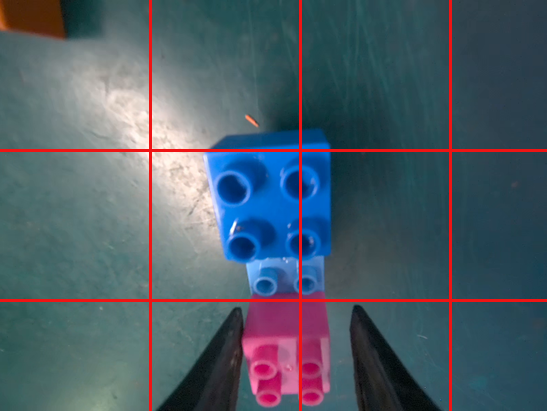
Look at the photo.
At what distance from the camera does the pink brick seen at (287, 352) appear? 8.6 cm
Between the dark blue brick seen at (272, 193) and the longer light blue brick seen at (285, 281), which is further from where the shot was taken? the longer light blue brick
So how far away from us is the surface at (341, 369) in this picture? 14.7 cm
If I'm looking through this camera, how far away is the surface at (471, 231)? 10.3 cm
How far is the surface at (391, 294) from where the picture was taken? 12.0 cm
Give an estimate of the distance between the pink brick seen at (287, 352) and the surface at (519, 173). 11.9 cm
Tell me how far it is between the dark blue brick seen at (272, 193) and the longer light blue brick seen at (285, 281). 4.1 cm
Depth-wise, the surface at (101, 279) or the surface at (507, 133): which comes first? the surface at (507, 133)
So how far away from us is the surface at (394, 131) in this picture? 8.9 cm
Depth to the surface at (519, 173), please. 9.1 cm
